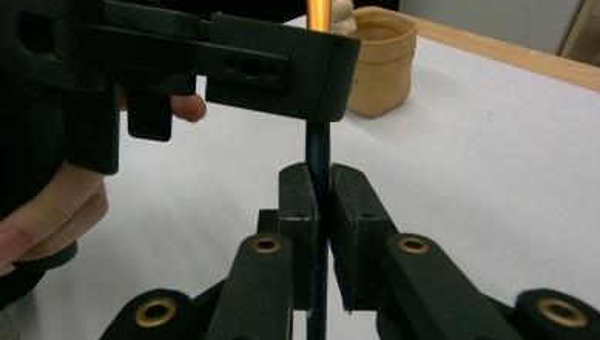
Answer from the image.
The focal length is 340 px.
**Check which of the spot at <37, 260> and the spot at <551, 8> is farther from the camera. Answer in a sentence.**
That's the spot at <551, 8>.

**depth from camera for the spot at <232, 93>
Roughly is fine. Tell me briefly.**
About 94 mm.

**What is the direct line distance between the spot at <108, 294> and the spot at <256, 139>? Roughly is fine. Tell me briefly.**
Somewhere around 177 mm.

